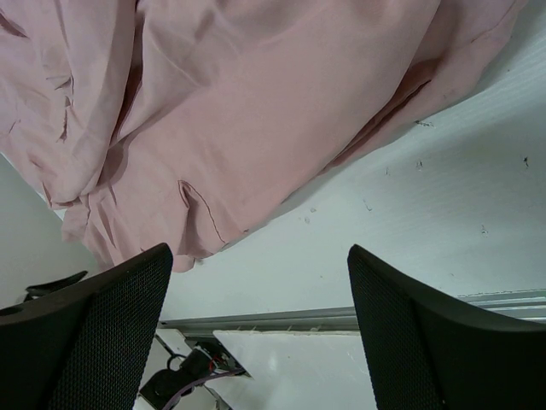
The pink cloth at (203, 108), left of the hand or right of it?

Pretty sure it's left.

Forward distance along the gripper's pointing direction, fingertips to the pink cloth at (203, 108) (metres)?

Looks like 0.15 metres.

